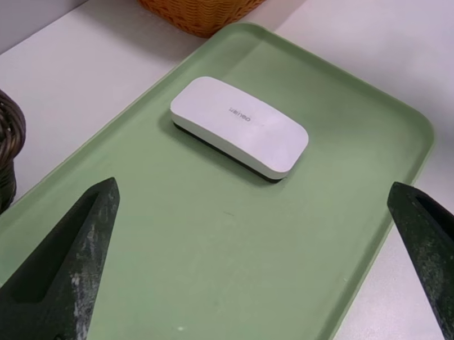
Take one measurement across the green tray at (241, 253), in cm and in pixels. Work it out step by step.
Actual size ≈ 27.2 cm
Edges: (79, 149), (353, 297)
Size in pixels = √((353 − 79)² + (297 − 149)²) = 311 px
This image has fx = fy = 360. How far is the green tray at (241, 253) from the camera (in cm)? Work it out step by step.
Distance = focal length × actual size ÷ size in pixels = 360 × 27.2 ÷ 311 = 31.5 cm
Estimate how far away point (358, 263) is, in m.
0.31
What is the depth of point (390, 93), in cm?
41.3
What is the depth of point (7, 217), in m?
0.29
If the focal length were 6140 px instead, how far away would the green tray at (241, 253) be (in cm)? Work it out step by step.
Distance = focal length × actual size ÷ size in pixels = 6140 × 27.2 ÷ 311 = 537.0 cm
